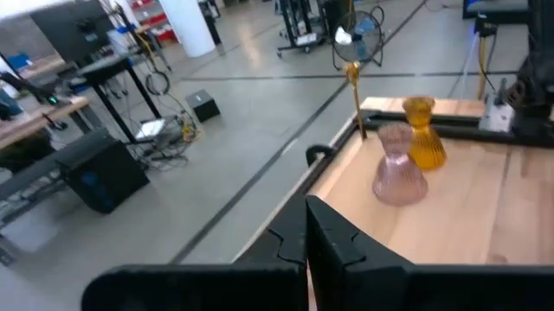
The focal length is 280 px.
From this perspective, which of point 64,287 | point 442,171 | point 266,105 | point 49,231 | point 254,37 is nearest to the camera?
point 442,171

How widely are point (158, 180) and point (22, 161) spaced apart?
1190 millimetres

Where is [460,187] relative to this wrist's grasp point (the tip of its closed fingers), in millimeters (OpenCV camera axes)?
(220, 18, 244)

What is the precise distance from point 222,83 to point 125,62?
1721 mm

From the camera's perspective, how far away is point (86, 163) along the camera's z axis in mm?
2241

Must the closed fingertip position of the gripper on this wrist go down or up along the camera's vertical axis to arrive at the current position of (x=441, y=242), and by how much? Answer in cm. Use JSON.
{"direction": "down", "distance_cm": 7.3}

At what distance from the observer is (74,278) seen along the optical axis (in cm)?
190.9

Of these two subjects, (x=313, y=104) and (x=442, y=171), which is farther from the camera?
(x=313, y=104)

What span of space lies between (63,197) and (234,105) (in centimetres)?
210.3

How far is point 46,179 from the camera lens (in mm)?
2562

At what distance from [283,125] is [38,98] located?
2.000 metres

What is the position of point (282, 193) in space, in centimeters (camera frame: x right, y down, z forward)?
(2.3, 25.7, 200.6)

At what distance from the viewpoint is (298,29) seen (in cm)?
409.0

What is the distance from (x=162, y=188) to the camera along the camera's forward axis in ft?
8.336

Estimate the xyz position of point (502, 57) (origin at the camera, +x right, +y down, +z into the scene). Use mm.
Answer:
(2121, -958, 2638)

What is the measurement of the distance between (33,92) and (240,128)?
1.727 meters

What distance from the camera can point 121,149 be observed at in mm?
2454

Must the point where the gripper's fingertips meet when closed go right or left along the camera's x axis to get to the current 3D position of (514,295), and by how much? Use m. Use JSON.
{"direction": "right", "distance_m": 0.021}

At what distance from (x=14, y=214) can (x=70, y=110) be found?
1.200 meters

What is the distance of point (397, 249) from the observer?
1.021ft

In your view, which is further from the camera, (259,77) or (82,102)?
(259,77)

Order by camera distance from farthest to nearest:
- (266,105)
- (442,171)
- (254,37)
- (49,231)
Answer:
1. (254,37)
2. (266,105)
3. (49,231)
4. (442,171)

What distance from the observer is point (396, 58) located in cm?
325.2

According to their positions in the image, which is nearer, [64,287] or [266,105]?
[64,287]

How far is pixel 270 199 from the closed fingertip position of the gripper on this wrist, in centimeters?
191.3

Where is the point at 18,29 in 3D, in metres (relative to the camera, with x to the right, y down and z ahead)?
(-3.063, -1.508, 3.271)

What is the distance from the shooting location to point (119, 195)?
2.496 meters
